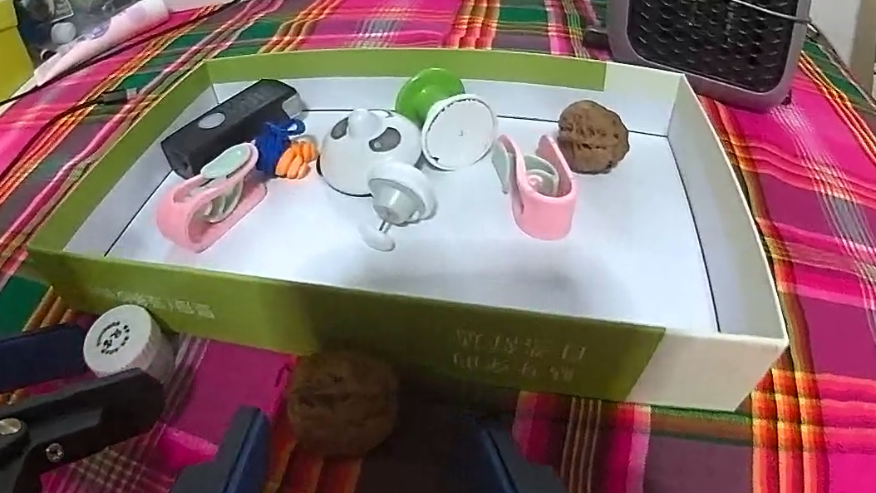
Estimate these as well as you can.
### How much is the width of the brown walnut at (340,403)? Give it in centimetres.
2.8 centimeters.

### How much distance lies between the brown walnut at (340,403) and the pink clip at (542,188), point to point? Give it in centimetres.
10.9 centimeters.

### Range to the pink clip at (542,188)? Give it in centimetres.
17.5 centimeters.

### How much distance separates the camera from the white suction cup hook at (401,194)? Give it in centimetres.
17.4 centimeters.

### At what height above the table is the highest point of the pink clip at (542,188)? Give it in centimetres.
1.9 centimeters.

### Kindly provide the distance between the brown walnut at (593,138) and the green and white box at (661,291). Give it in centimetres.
6.4 centimeters.

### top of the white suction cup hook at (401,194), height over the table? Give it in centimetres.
2.5 centimeters.

